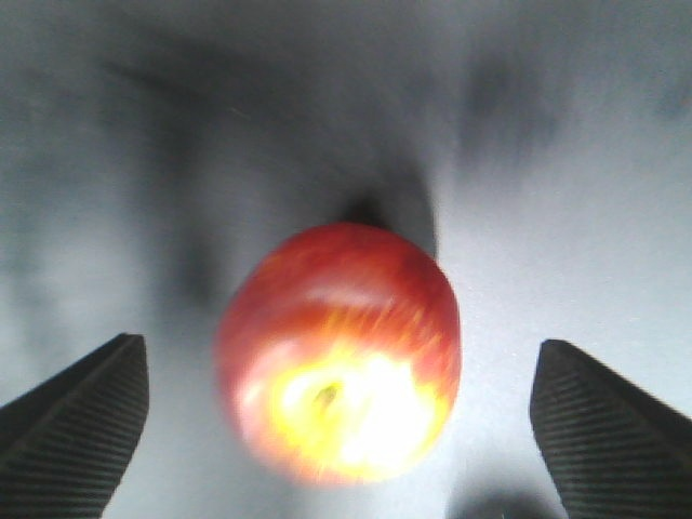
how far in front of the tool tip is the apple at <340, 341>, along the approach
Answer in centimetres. Still 2.5 cm.
